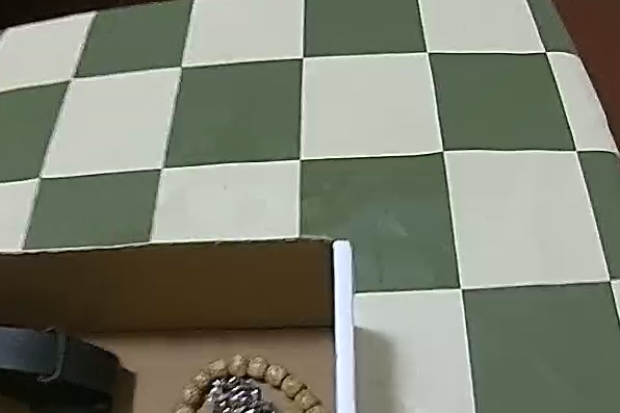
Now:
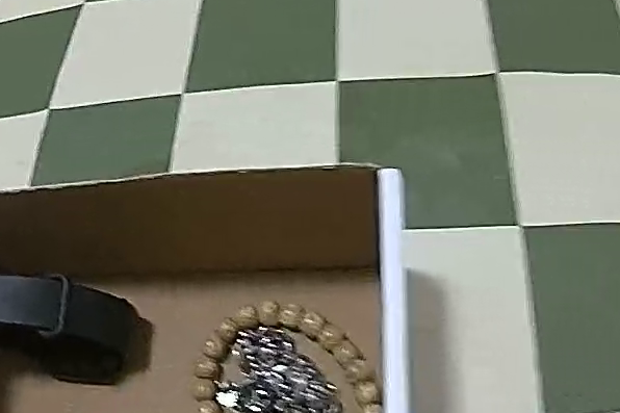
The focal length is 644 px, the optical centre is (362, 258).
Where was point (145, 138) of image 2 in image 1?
[128, 208]
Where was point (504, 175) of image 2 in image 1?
[448, 243]
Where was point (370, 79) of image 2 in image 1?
[329, 158]
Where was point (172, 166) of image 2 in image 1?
[153, 236]
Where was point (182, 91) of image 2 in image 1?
[161, 165]
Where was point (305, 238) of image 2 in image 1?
[270, 300]
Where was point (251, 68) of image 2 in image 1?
[223, 145]
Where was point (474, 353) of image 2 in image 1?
[419, 400]
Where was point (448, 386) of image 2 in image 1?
out of view
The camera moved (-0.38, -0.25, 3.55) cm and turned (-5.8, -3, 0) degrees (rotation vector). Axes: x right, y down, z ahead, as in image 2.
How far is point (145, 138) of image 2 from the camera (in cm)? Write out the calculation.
Same point in image 1: (128, 208)
Lens distortion: too large to triangulate
Depth ≈ 29.0 cm
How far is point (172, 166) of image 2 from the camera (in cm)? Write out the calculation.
Same point in image 1: (153, 236)
Lens distortion: too large to triangulate
Depth ≈ 28.2 cm
